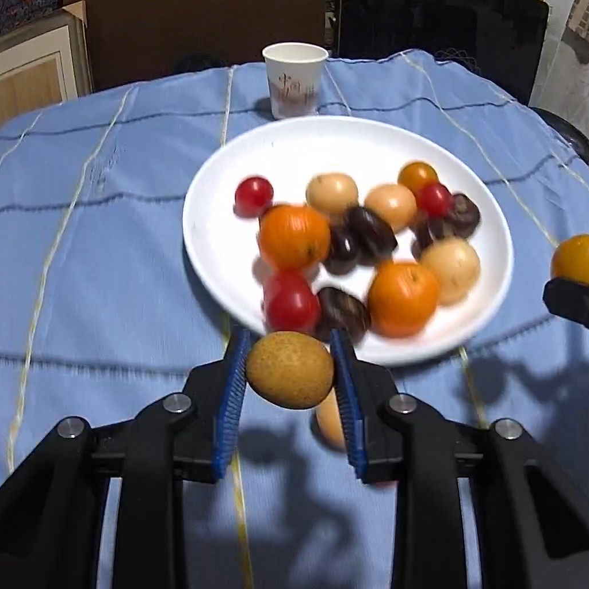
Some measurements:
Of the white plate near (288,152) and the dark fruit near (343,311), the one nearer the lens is the dark fruit.
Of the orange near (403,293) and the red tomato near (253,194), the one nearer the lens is the orange.
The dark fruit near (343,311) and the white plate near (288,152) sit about 19 cm from each other.
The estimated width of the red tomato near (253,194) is 3 cm.
